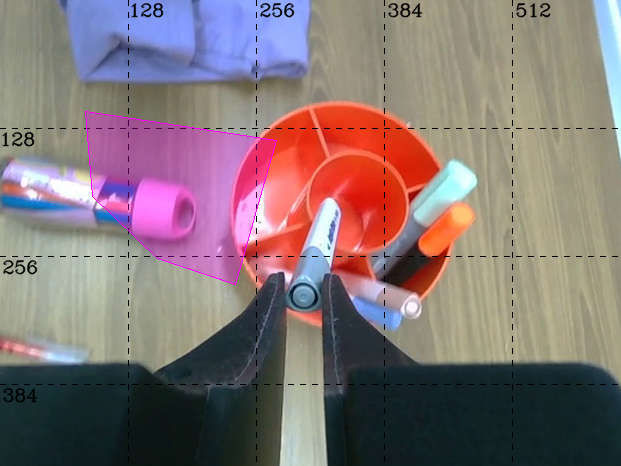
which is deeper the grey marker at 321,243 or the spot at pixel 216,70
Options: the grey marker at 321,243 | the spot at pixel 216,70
the spot at pixel 216,70
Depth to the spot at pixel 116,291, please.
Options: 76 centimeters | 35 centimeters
35 centimeters
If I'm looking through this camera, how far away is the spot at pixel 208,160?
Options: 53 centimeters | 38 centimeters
38 centimeters
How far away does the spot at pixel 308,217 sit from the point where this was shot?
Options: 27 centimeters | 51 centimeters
27 centimeters
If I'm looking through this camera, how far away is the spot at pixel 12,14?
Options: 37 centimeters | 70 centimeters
37 centimeters
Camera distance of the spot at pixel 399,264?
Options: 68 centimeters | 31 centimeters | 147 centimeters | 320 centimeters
31 centimeters
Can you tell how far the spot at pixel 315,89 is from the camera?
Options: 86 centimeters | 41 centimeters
41 centimeters
